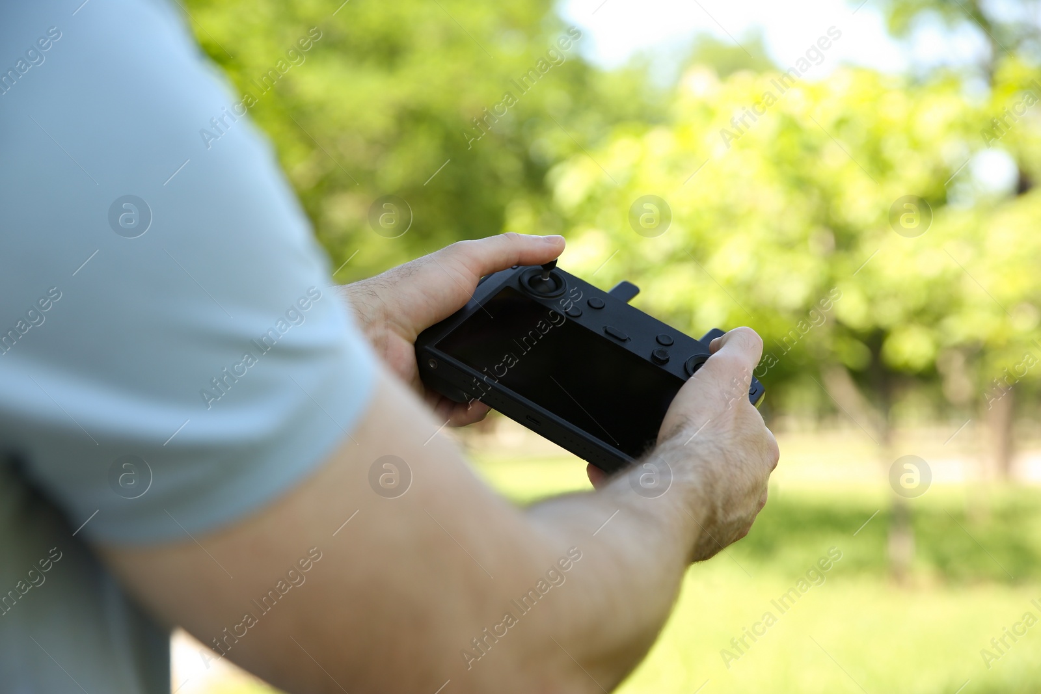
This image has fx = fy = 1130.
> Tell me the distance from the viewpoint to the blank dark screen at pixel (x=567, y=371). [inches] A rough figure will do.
21
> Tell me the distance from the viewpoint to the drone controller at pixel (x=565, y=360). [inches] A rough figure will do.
21
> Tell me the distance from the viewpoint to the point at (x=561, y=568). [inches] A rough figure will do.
13
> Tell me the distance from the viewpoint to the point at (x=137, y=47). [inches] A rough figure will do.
11
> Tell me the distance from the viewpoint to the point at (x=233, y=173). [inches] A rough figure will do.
11
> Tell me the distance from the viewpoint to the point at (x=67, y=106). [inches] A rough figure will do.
11
